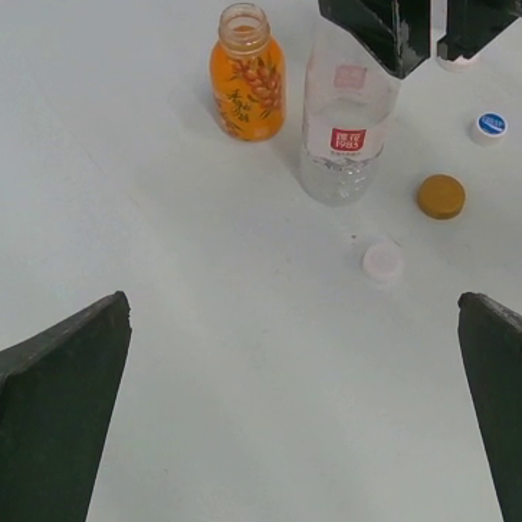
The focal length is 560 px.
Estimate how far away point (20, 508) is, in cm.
9.2
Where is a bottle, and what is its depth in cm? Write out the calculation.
Pixel: (248, 61)
Opposite edges: (243, 3), (251, 139)
Size in pixels = √((251 − 243)² + (139 − 3)²) = 136 px
Real size ≈ 11.8 cm
Depth = focal length × real size ÷ size in pixels = 560 × 11.8 ÷ 136 = 48.6 cm
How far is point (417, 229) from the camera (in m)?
0.475
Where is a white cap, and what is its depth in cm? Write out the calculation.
Pixel: (383, 262)
Opposite edges: (383, 242), (383, 284)
Size in pixels = 284 − 242 = 42 px
Real size ≈ 3.6 cm
Depth = focal length × real size ÷ size in pixels = 560 × 3.6 ÷ 42 = 48.0 cm
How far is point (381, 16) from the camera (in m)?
0.286
